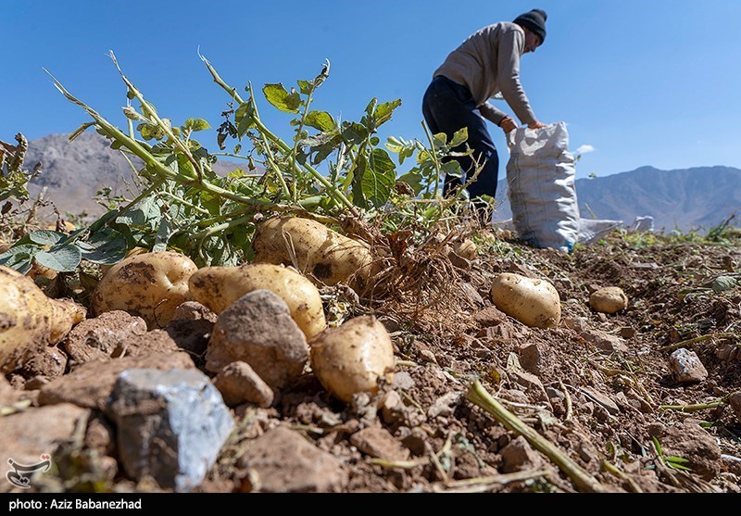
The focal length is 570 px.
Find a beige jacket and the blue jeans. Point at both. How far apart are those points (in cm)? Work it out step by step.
Beige jacket: pixel (491, 69), depth ≈ 351.5 cm
Blue jeans: pixel (454, 118), depth ≈ 339.5 cm
Gap in the image plane ≈ 41.0 cm
Depth gap = 351.5 − 339.5 = 12.0 cm
Straight-line distance = √(gap in the image plane² + depth gap²) = √(41.0² + 12.0²) = 42.7 cm
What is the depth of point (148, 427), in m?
0.959
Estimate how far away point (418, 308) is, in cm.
158.9
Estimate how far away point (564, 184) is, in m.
3.378
